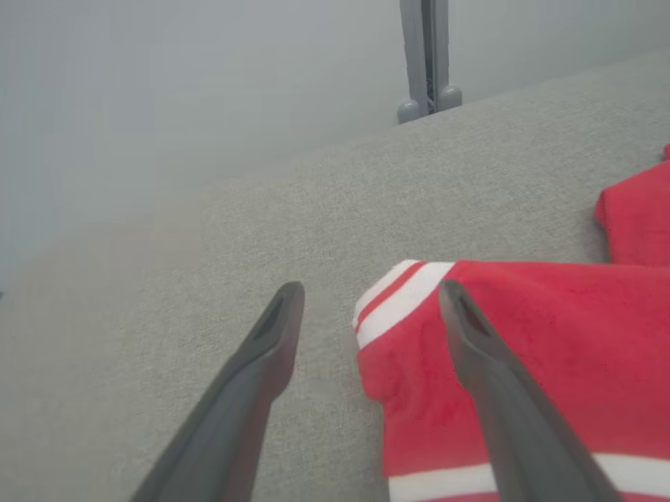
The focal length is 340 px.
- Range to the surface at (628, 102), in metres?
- 0.246m
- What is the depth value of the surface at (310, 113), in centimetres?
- 57.8cm
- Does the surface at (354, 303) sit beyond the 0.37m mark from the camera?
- no
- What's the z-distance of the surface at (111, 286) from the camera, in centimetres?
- 28.0cm
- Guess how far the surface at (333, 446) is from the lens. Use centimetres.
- 15.1cm
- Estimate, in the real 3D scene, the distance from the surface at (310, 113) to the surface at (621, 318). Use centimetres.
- 55.5cm
